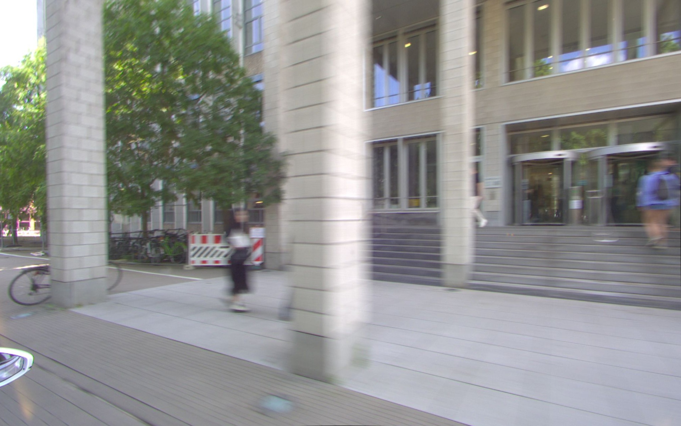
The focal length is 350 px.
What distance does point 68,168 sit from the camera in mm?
5940

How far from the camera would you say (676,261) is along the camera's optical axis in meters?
6.83

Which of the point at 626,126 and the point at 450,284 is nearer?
the point at 450,284

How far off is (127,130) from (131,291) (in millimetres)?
4566

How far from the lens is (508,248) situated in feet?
28.5

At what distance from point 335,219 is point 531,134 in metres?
14.7

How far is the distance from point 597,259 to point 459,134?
12.9 ft

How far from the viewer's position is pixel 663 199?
6.96 metres

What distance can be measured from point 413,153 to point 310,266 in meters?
17.5

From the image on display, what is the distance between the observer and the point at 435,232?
1025 centimetres

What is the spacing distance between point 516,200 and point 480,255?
17.8ft

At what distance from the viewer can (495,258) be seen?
27.4ft

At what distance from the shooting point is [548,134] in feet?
48.3

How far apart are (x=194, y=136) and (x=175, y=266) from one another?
4418 mm

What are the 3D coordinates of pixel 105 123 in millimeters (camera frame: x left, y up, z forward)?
(4340, 1691, 6410)

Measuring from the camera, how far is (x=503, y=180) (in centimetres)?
1216

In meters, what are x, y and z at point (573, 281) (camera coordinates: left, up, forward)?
(-4.66, -1.20, 6.97)

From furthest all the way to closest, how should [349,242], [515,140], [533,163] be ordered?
[515,140] > [533,163] > [349,242]

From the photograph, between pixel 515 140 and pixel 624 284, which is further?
pixel 515 140

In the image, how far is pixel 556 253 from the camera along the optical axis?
7.88 metres

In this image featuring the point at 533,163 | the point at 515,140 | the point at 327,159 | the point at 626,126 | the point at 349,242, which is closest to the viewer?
the point at 327,159

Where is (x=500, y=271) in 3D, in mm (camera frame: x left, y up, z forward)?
(-3611, -1135, 7899)

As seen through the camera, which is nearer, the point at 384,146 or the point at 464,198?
the point at 464,198
